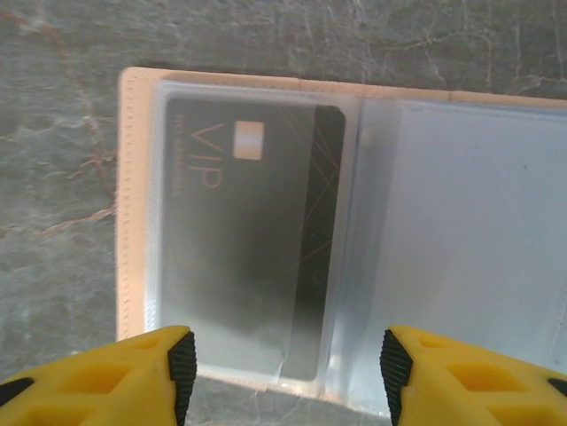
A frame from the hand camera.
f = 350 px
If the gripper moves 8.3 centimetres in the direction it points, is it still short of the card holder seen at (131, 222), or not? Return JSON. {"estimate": false}
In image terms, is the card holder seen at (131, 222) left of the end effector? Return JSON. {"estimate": true}
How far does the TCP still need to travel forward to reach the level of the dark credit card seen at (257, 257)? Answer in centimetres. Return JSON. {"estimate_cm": 2.4}
